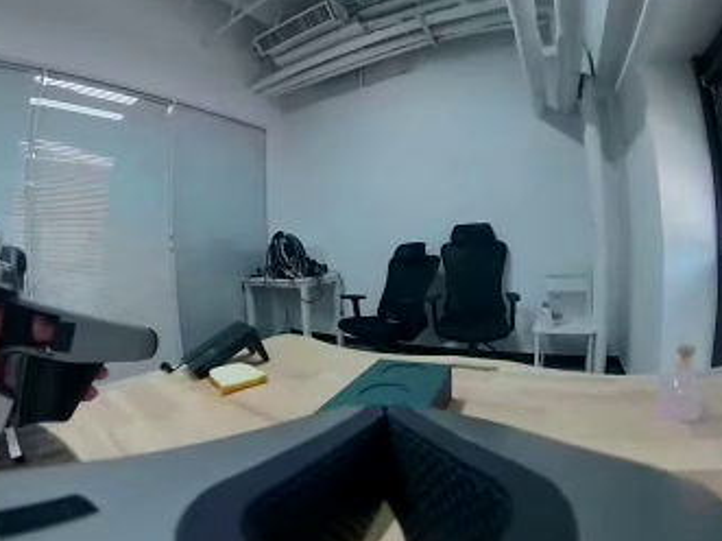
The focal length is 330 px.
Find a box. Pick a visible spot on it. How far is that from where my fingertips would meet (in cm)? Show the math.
Where the fingertips would meet: pixel (369, 401), depth ≈ 10.7 cm
Box: pixel (393, 389), depth ≈ 51.1 cm
Forward = object depth − fingertip depth = 51.1 − 10.7 = 40.4 cm
Right of the fingertips ≈ 1.4 cm
Down from the fingertips ≈ 18.0 cm
Straight-line distance = √(forward² + right² + down²) = √(40.4² + 1.4² + 18.0²) = 44.3 cm
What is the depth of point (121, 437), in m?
0.43
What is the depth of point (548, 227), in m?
2.48
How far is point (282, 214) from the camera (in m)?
3.63
